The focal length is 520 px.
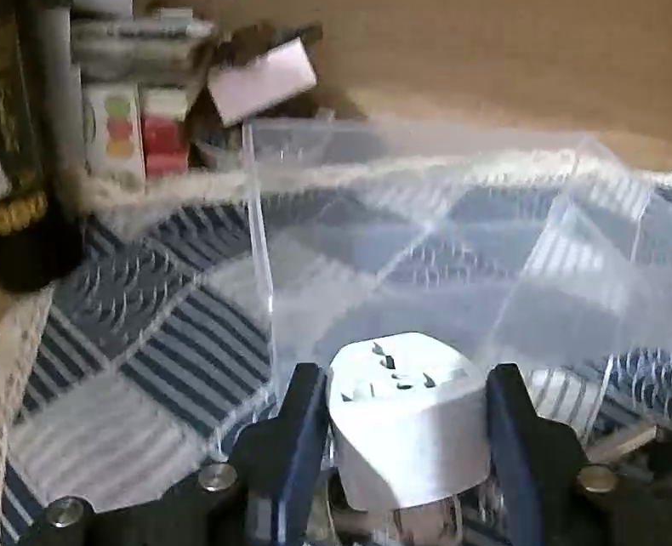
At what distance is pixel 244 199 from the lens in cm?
34.7

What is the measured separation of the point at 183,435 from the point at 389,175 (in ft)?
0.785

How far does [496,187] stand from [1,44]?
362 millimetres

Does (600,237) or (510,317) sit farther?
(600,237)

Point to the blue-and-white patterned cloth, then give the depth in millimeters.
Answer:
(129,379), 245 millimeters

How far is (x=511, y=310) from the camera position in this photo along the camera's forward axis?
0.732 feet

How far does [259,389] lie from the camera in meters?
0.246

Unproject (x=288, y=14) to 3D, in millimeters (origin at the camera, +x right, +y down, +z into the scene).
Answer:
(-43, -204, 381)

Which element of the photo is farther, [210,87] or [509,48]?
[509,48]

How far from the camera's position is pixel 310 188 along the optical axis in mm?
362

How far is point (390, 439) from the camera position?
0.356 feet

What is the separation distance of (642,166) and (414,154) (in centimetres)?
32.4

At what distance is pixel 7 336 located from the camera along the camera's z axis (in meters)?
0.253

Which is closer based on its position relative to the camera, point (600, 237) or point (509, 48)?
point (600, 237)

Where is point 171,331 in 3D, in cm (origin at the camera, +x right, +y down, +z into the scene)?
(-8.8, 3.1, 26.9)

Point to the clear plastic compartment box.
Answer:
(461,252)

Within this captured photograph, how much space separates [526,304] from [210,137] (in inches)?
9.66

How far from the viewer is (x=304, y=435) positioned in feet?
0.317

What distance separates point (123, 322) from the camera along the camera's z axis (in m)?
0.272
